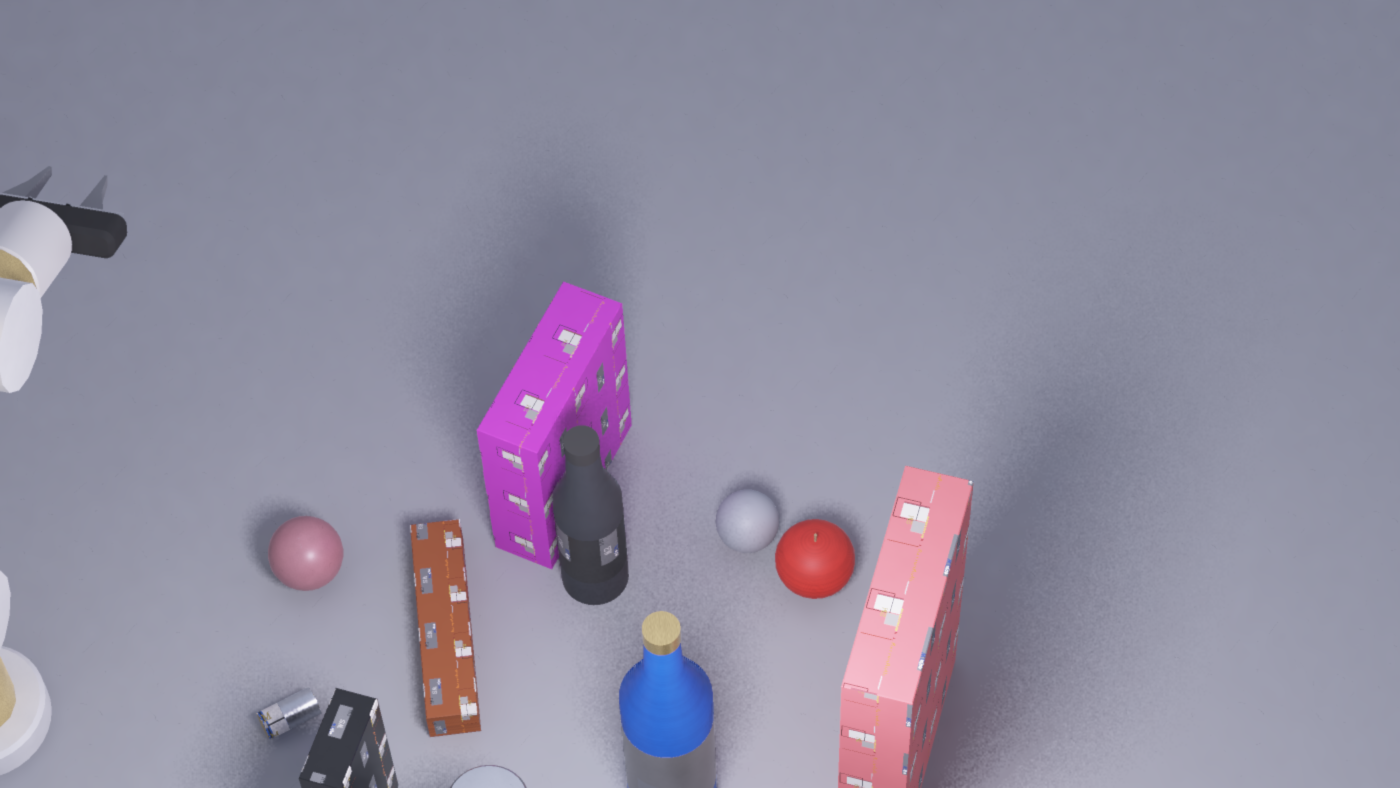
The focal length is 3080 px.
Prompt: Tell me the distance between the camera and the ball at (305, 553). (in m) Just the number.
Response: 2.70

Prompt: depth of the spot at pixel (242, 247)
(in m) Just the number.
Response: 2.96

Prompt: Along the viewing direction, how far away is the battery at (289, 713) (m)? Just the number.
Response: 2.66

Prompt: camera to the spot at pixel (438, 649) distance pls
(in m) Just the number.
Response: 2.68

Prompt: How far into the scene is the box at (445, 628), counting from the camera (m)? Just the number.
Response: 2.69

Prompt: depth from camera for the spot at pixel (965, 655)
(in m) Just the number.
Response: 2.71

